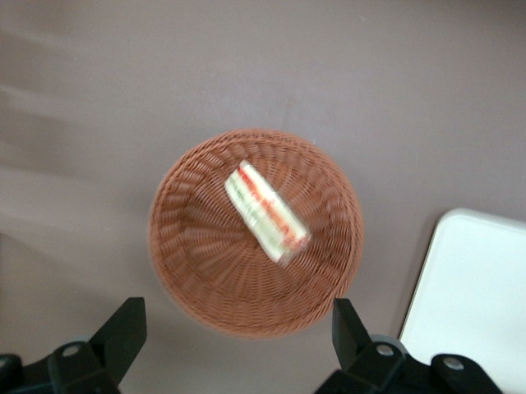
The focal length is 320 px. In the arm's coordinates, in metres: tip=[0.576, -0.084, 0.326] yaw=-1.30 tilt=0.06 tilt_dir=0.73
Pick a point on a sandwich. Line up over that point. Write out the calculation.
Sandwich: at (267, 212)
Spot straight below the gripper: (259, 225)
Error right in the picture: about 0.010 m
Error up in the picture: about 0.016 m
Picture right, in the arm's axes = (cos(yaw), sin(yaw)) = (cos(-1.30), sin(-1.30)) = (0.267, -0.964)
Picture up, in the arm's axes = (-sin(yaw), cos(yaw)) = (0.964, 0.267)
Move = error right * picture right + error up * picture up = 0.010 * (0.267, -0.964) + 0.016 * (0.964, 0.267) = (0.018, -0.005) m
Goal = tip + move = (0.576, -0.084) + (0.018, -0.005) = (0.594, -0.089) m
Length of the move = sqrt(0.018^2 + (-0.005)^2) = 0.019 m
Lined up already (within 0.02 m)? 0.019 < 0.02, so yes
